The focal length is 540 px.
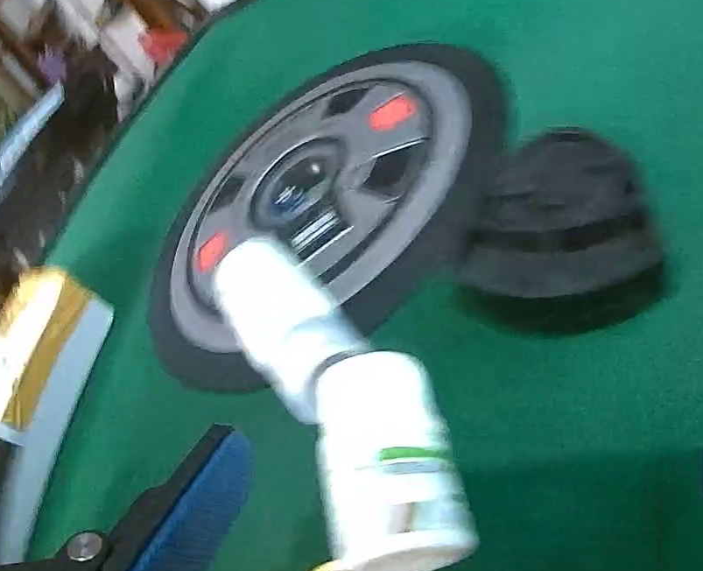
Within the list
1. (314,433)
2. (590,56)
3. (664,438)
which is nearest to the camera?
(664,438)

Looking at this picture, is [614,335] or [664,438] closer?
[664,438]

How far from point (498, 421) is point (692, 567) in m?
0.072

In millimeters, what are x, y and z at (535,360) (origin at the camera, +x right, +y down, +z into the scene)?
(55, 23, 157)

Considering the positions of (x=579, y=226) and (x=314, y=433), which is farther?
(x=314, y=433)

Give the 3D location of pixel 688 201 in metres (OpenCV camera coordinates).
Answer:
(0.110, -0.028, 0.152)

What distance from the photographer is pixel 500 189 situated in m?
0.163

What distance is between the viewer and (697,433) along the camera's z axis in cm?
11.5

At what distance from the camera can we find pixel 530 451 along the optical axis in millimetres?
142

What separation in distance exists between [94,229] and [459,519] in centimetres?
46.1

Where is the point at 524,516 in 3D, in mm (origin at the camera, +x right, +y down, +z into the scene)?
(44, 64, 132)

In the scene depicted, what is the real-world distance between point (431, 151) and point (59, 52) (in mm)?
3652

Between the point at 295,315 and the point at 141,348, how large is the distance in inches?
6.47

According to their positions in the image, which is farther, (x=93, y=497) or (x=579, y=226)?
(x=93, y=497)

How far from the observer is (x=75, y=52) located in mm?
3002

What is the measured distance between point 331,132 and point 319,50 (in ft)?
0.455

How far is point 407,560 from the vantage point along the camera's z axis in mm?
120

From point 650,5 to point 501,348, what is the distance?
0.200 meters

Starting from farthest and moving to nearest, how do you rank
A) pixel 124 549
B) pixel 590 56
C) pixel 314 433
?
pixel 590 56
pixel 314 433
pixel 124 549

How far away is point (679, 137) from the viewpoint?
16.7 centimetres

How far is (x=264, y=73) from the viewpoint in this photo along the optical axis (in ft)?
1.441

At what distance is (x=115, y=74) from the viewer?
9.629ft

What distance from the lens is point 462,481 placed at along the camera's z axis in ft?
0.490
